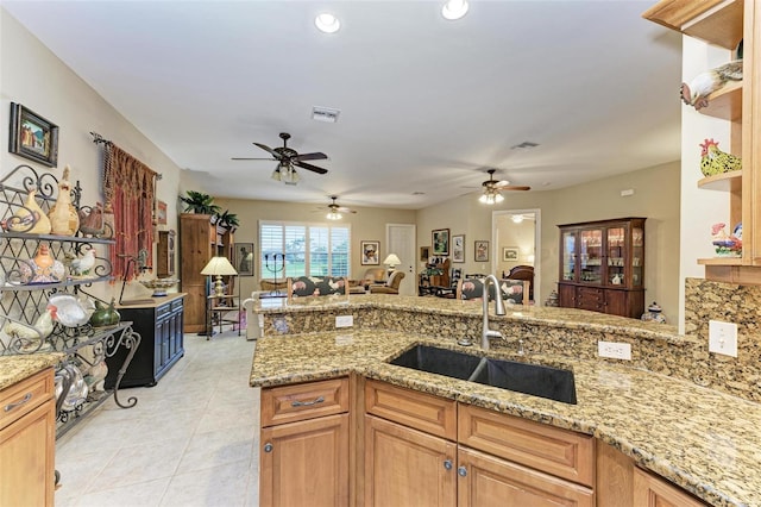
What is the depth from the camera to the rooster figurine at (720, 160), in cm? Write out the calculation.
Opposite edges: (700, 159), (741, 159)
Actual size across the view ≈ 13.8 cm
Apparent size = 741 − 700 = 41 px
Focal length ≈ 330 px
Distance = focal length × actual size ÷ apparent size = 330 × 13.8 ÷ 41 = 111.1 cm
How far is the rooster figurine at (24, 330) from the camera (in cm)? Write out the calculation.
Opposite edges: (3, 331), (56, 308)
Actual size across the view ≈ 30.9 cm
Apparent size = √((56 − 3)² + (331 − 308)²) = 58 px
Distance = focal length × actual size ÷ apparent size = 330 × 30.9 ÷ 58 = 175.8 cm
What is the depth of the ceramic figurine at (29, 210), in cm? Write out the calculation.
Opposite edges: (30, 190), (30, 233)
Actual size across the view ≈ 24.0 cm
Apparent size = 233 − 190 = 43 px
Distance = focal length × actual size ÷ apparent size = 330 × 24.0 ÷ 43 = 184.2 cm
